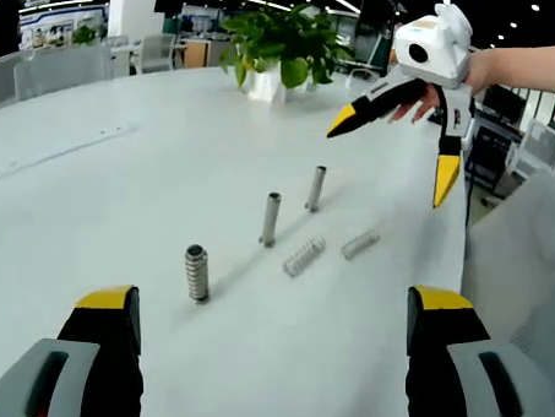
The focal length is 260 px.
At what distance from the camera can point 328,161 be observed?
0.442 metres

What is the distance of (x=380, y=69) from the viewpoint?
1.597m

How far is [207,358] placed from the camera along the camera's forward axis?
160 mm

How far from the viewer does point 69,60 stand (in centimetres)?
64.6

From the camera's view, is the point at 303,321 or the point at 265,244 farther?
the point at 265,244

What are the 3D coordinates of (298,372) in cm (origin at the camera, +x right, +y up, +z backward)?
(1.6, -12.0, -16.2)

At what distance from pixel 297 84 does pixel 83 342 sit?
664 millimetres

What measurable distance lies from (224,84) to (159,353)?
0.887 metres

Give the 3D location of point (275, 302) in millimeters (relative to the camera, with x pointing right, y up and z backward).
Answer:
(-2, -79, -210)

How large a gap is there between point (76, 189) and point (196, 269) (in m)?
0.241

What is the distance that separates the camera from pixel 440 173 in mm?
207

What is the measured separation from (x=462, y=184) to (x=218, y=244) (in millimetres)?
521

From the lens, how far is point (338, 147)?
0.502 m

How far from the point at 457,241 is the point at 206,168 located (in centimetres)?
38.2

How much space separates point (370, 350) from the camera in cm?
18.0

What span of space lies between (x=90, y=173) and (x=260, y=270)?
0.280 metres

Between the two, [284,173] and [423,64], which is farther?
[284,173]

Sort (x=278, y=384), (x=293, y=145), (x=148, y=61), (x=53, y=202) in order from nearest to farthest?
1. (x=278, y=384)
2. (x=53, y=202)
3. (x=293, y=145)
4. (x=148, y=61)

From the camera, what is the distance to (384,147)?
0.550 meters

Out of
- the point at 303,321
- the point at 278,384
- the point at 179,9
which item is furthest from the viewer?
the point at 179,9

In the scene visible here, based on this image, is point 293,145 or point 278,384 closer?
point 278,384

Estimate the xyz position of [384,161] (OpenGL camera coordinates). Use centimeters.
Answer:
(21.6, 9.1, -48.6)

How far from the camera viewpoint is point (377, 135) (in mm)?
618
